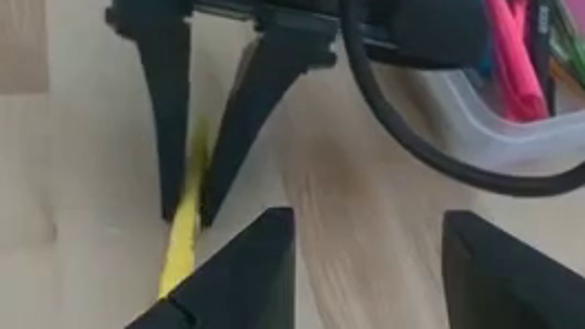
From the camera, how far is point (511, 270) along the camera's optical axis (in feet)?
0.275

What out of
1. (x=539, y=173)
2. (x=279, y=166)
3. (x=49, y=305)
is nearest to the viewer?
(x=49, y=305)

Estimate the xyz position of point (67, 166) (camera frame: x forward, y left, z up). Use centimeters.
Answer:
(27.5, 8.6, -0.1)

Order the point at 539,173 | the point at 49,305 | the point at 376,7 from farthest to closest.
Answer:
the point at 539,173 > the point at 376,7 > the point at 49,305

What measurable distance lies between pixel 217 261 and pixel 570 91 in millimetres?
308

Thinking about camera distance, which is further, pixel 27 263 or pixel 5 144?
pixel 5 144

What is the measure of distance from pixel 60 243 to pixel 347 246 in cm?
10.7

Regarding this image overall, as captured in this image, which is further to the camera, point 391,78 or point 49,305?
point 391,78

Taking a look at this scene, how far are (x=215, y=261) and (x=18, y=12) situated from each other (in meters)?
0.268

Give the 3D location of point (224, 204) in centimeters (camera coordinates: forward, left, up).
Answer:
(28.2, 2.7, -1.5)

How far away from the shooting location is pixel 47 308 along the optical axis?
24.2 centimetres

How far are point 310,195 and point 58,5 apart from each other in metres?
0.145

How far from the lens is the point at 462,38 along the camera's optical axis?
0.265m

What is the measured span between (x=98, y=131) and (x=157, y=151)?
0.036 meters

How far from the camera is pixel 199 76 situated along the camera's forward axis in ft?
1.046

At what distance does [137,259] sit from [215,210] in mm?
34

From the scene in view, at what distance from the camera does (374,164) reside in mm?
310

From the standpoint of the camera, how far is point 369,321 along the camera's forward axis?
0.266 metres

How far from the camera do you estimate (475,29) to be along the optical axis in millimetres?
266

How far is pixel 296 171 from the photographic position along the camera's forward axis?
0.299 meters

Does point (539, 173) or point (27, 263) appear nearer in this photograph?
point (27, 263)

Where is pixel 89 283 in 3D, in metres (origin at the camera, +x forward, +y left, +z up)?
(0.250, 0.070, -0.040)

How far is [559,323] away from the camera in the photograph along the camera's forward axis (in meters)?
0.070
